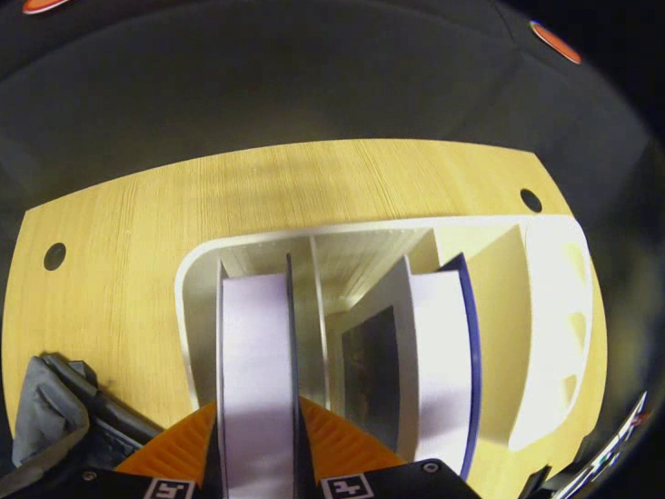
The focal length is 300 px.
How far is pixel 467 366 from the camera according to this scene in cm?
11.4

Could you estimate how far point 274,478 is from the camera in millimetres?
87

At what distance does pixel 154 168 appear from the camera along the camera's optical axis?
409 millimetres

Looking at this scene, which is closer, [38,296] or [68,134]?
[68,134]

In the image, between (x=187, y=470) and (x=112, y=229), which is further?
(x=112, y=229)

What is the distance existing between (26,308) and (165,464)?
1.627 feet

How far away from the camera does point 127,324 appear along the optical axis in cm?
29.7

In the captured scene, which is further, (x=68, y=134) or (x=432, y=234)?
(x=68, y=134)

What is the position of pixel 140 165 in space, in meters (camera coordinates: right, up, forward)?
(-0.292, 0.166, 0.372)

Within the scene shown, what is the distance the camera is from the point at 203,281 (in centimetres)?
17.9

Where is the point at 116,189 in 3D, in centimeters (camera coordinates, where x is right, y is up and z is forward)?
(-35.6, 13.4, 38.6)

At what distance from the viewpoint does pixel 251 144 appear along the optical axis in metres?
0.408

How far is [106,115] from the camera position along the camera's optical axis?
0.239m

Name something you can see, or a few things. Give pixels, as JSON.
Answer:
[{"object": "bookshelf", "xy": [552, 314]}]

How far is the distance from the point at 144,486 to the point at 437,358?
12.4 centimetres

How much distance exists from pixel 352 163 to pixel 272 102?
17.7 cm

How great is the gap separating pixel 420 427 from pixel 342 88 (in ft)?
1.236

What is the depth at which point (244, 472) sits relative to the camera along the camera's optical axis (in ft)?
0.282
